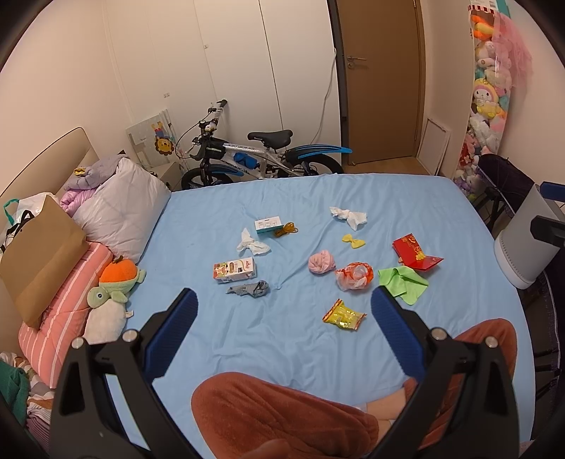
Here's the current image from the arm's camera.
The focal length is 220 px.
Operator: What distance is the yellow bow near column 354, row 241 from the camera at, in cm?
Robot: 62.6 cm
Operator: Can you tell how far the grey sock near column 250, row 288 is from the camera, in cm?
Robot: 54.2 cm
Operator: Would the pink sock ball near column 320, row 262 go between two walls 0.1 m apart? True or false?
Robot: true
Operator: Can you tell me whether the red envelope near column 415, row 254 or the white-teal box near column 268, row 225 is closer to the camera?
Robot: the red envelope
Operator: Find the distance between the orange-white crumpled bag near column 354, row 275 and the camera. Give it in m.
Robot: 0.505 m
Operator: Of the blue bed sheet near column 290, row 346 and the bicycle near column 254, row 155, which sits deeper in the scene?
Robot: the bicycle
